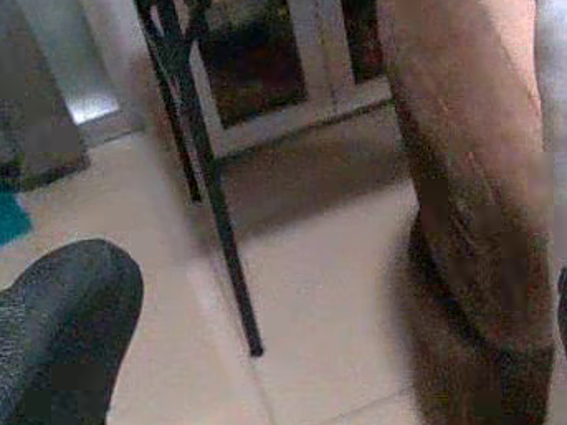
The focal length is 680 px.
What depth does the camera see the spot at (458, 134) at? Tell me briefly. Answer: Somewhere near 0.563 m.
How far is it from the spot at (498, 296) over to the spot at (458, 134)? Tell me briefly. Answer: Roughly 0.147 m.
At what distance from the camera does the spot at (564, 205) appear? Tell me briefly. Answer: About 0.349 m.
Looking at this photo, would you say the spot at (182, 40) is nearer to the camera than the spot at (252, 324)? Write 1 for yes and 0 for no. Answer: 1
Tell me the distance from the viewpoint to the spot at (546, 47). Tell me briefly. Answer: Around 0.344 m.
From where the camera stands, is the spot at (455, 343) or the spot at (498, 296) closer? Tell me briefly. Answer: That would be the spot at (498, 296).
